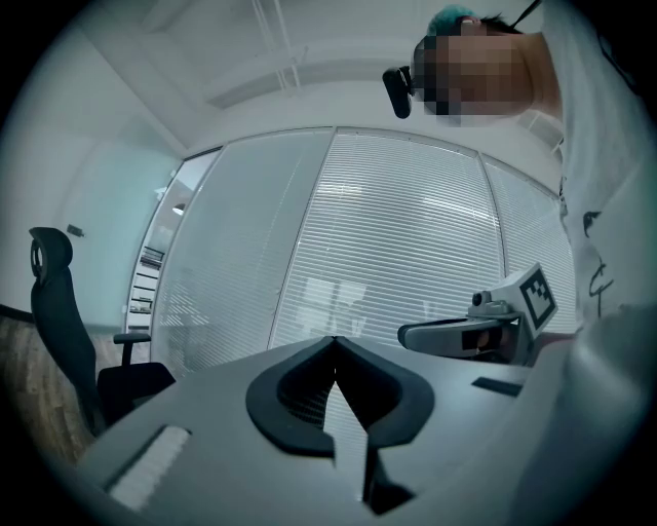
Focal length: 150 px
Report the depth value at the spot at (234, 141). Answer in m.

Roughly 1.158 m.

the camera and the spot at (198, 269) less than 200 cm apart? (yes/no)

yes

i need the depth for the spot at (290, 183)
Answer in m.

It's about 0.875 m away.

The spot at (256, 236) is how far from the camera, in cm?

I'd say 81.0 cm.

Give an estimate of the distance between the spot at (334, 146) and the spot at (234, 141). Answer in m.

Around 1.086 m.

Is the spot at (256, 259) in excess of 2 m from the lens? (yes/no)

no

